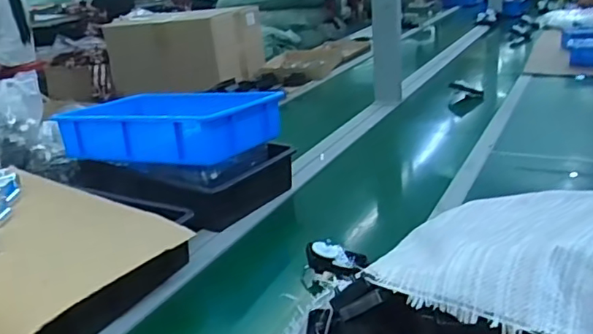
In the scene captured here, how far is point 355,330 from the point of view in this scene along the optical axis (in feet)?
2.144

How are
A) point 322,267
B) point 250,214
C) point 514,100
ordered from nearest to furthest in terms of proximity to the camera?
point 322,267 < point 250,214 < point 514,100

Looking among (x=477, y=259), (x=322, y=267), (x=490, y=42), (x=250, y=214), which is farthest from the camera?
(x=490, y=42)

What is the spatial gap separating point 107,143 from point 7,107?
0.810ft

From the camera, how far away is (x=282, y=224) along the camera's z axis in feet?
3.693

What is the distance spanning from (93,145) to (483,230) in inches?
29.78

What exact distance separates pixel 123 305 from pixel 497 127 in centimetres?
103.3

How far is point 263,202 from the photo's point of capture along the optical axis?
3.748 ft

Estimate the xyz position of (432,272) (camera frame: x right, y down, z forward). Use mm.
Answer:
(150, 116, 626)

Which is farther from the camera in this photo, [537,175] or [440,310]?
[537,175]

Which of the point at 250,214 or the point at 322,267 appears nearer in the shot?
the point at 322,267

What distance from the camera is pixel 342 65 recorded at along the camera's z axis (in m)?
2.260

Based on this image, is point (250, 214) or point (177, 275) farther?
point (250, 214)

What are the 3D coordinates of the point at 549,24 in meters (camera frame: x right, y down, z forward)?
(1.025, -0.577, 2.320)

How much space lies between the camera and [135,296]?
83.7cm

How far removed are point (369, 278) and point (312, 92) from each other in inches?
56.45

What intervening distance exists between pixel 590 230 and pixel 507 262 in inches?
3.71

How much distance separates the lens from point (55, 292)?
72.5 centimetres

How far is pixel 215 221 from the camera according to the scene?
1.063m

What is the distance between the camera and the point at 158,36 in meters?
2.129

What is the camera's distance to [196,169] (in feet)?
3.413

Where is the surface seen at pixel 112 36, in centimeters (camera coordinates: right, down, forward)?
(-70.9, -50.2, 221.7)

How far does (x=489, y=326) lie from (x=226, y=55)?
5.519 feet
